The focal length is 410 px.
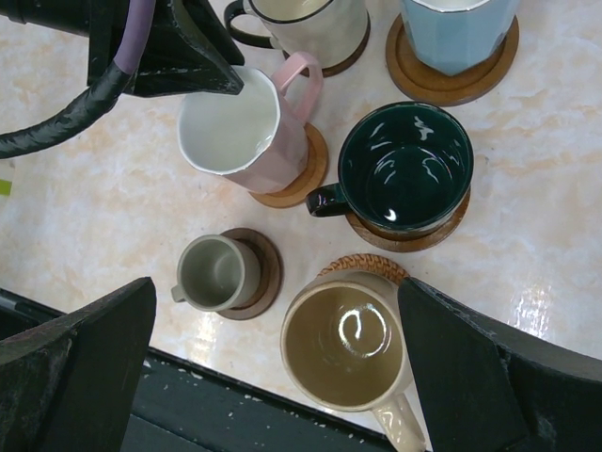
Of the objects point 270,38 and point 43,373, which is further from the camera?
point 270,38

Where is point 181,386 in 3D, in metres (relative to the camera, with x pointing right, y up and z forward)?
(-0.122, -0.163, 0.407)

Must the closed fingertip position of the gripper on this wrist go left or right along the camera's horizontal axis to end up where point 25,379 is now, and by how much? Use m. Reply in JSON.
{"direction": "left", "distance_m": 0.041}

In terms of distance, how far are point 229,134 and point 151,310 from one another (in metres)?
0.210

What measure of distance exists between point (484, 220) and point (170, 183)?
31.6cm

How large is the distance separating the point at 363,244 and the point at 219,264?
140 mm

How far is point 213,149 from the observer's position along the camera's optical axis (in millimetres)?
312

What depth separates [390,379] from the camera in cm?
26.6

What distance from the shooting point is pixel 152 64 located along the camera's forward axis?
0.822 feet

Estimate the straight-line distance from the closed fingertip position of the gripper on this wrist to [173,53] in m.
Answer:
0.176

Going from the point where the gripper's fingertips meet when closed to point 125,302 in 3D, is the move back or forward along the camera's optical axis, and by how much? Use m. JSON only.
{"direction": "back", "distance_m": 0.032}

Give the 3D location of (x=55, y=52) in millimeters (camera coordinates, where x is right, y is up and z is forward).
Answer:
(-328, 231, 527)

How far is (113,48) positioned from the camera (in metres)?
0.222

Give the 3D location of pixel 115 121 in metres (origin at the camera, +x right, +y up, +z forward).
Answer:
(-0.224, 0.126, 0.480)

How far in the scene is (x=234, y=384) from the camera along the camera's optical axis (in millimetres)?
394

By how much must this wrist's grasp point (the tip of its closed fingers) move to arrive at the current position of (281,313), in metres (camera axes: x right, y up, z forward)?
(-0.010, -0.061, 0.237)

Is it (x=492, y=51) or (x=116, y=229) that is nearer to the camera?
(x=492, y=51)

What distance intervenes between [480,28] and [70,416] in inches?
12.07

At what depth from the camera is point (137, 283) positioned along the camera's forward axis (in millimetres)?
130

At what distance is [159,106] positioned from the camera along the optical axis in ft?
1.515

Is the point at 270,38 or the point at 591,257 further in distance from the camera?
the point at 270,38

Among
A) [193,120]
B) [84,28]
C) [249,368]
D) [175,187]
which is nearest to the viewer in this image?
[84,28]

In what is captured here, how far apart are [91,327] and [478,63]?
337mm

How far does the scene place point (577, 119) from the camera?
1.088 ft

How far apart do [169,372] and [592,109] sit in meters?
0.448

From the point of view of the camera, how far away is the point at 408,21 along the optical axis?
0.299 m

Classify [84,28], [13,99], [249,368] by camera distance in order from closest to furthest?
[84,28], [249,368], [13,99]
